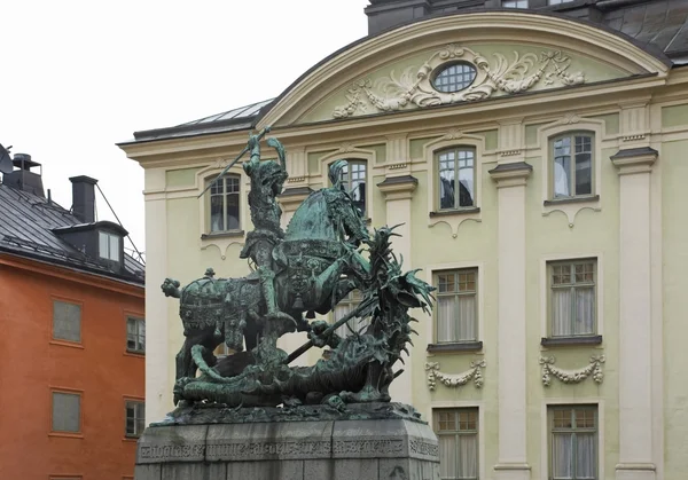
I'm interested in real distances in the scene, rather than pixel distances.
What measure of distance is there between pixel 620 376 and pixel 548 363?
1672 millimetres

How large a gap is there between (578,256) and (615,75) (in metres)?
4.17

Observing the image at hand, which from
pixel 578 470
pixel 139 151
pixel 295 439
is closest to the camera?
pixel 295 439

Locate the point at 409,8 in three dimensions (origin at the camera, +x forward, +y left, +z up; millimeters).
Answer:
(42375, -1685, 5918)

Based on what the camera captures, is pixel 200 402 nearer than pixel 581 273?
Yes

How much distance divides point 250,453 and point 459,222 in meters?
18.7

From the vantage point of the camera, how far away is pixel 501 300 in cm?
3794

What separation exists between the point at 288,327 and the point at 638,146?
57.6 ft

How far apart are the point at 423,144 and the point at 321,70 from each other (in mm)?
3149

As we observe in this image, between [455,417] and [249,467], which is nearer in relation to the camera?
[249,467]

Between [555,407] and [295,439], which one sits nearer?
[295,439]

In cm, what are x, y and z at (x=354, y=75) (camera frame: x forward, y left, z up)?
(4031, -26, 401)

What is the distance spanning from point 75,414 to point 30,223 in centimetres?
638

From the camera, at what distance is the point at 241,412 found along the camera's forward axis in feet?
69.4

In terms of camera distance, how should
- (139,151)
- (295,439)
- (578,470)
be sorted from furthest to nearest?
(139,151) → (578,470) → (295,439)

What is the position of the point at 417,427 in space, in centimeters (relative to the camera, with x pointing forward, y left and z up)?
(2081, -93, -236)

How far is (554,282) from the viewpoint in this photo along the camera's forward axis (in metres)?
37.7

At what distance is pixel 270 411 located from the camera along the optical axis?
2103 cm

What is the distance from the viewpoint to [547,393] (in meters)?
37.0

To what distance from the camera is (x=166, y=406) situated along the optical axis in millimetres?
41438

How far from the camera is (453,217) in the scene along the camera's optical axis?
38906mm

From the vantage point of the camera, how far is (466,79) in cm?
3916

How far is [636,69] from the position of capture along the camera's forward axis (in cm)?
3694
